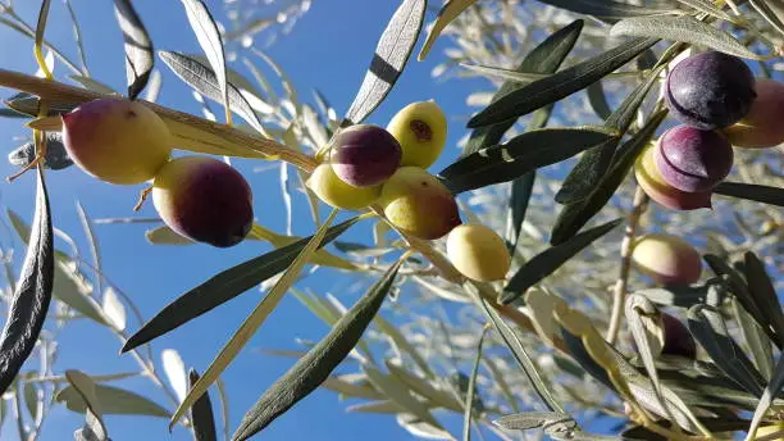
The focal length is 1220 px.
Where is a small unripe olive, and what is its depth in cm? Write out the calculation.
Position in the image: (117, 140)
Edges: (63, 127), (169, 153)
Apparent size = √((169 − 63)² + (153 − 127)²) = 109 px
True size ≈ 2.1 cm
Depth = focal length × true size / apparent size = 1220 × 2.1 / 109 = 23.5 cm
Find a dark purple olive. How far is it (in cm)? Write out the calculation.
Position in the image: (204, 200)
Edges: (158, 173), (250, 227)
Apparent size = √((250 − 158)² + (227 − 173)²) = 107 px
True size ≈ 2.1 cm
Depth = focal length × true size / apparent size = 1220 × 2.1 / 107 = 23.9 cm
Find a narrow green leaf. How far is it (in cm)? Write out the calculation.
Position in the image: (227, 286)
Edges: (122, 350), (360, 217)
Apparent size = √((360 − 122)² + (350 − 217)²) = 273 px
True size ≈ 5.8 cm
Depth = focal length × true size / apparent size = 1220 × 5.8 / 273 = 25.9 cm
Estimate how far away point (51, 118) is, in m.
0.236
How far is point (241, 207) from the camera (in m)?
0.244
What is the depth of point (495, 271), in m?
0.271
